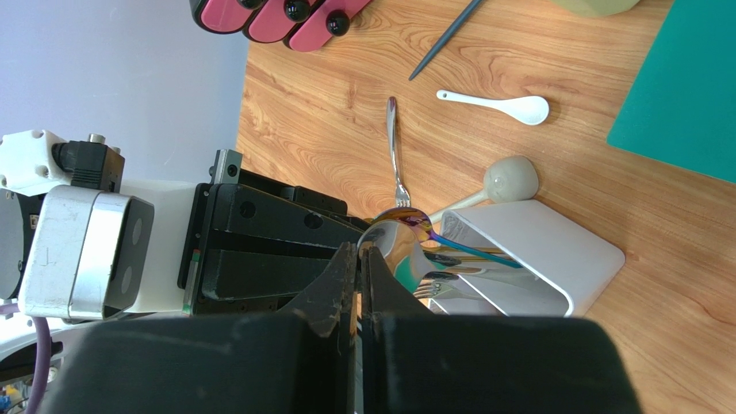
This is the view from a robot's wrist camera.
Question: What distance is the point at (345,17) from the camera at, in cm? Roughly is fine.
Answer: 46 centimeters

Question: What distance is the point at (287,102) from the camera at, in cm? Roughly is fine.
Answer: 63 centimeters

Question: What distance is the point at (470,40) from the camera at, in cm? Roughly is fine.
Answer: 37 centimeters

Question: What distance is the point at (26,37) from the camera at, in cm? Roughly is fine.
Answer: 57 centimeters

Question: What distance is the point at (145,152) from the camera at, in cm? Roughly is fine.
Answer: 74 centimeters

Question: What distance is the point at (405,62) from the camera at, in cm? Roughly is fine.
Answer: 44 centimeters

